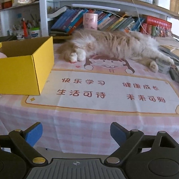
Out of the spot at pixel (122, 7) and the table at (97, 116), which one is the farther away? -> The spot at pixel (122, 7).
Estimate how far from the lens the spot at pixel (146, 90) is. -> About 388 mm.
distance the table at (97, 116) and the spot at pixel (84, 60) -> About 325 mm.
Work out whether the spot at pixel (26, 17) or the spot at pixel (97, 93) is the more distant one. -> The spot at pixel (26, 17).
Q: distance between the spot at pixel (130, 92) and the spot at pixel (97, 93)? -> About 102 mm.
